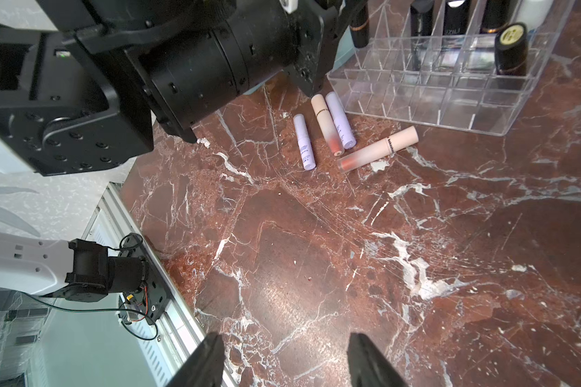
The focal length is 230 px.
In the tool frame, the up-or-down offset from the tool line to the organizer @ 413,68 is 4.1 in up.
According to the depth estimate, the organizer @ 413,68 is 11.0 in from the camera.
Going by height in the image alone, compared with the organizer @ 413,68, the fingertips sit lower.
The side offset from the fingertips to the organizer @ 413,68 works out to 6.0 in to the right.
